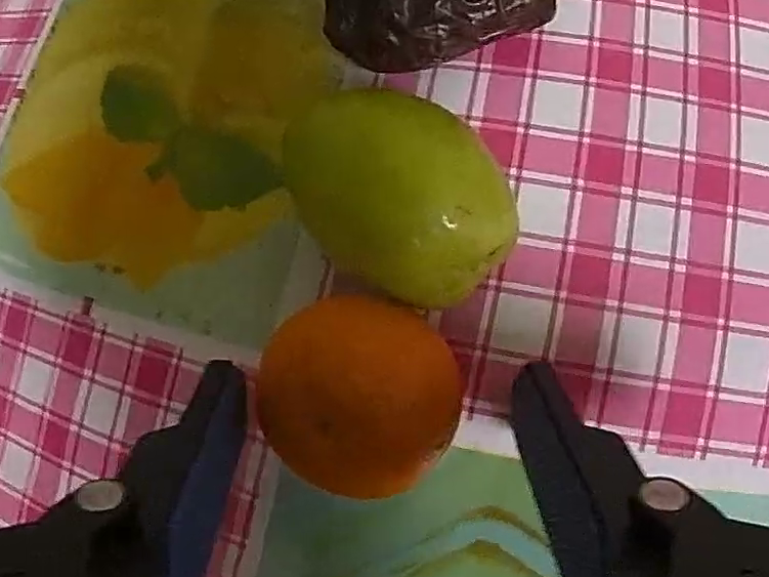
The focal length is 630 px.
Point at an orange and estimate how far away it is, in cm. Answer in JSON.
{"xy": [359, 395], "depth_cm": 10.4}
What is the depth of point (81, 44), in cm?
18.6
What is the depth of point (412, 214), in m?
0.11
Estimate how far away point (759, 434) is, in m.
0.11
